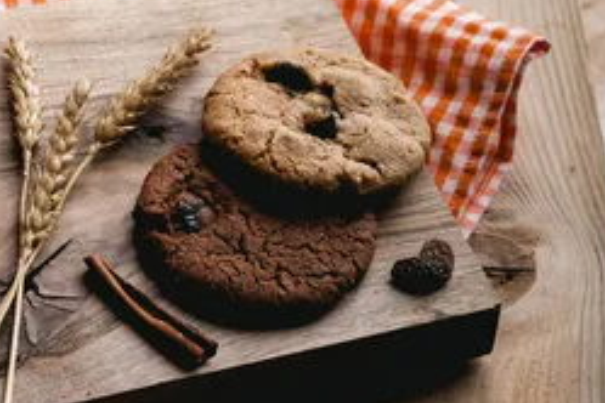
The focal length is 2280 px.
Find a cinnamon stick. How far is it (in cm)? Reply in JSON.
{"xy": [149, 316], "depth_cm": 76.1}
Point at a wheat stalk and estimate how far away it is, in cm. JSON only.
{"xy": [57, 195], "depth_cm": 78.3}
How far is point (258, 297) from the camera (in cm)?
75.9
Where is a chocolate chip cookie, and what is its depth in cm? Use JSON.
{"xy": [244, 248], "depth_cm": 77.0}
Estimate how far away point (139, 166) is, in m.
0.804
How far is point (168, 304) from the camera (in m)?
0.767
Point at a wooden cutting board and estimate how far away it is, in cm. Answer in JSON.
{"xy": [74, 341], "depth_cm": 75.8}
